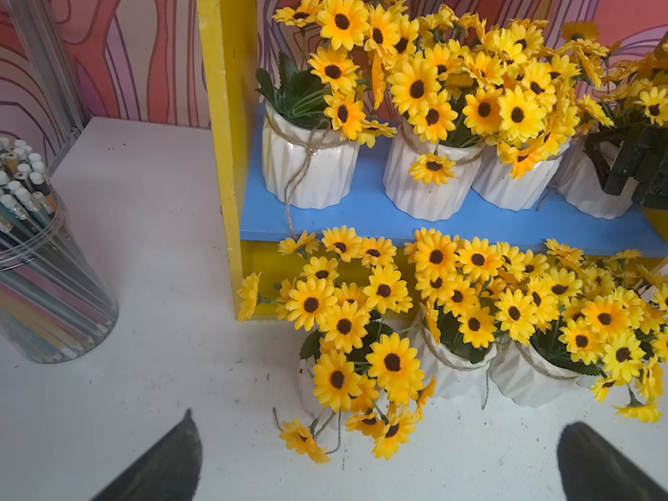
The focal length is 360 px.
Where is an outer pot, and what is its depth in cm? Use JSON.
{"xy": [423, 201], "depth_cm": 35.3}
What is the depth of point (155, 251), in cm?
44.9
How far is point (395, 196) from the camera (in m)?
0.370
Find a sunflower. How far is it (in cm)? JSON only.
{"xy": [394, 368], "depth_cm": 25.4}
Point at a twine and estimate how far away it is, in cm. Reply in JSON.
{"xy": [311, 144], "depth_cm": 29.9}
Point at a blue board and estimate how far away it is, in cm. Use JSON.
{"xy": [365, 210], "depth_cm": 36.5}
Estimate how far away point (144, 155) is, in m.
0.550
